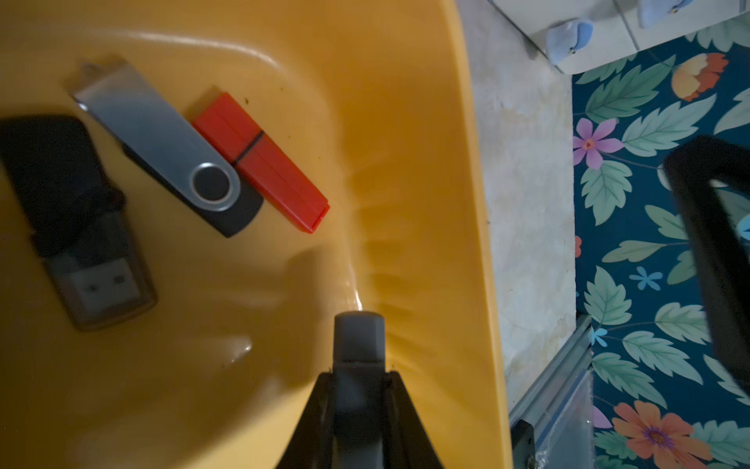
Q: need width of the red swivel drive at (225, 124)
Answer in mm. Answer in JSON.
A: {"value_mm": 17}
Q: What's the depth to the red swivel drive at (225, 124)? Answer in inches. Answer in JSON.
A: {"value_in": 3.5}
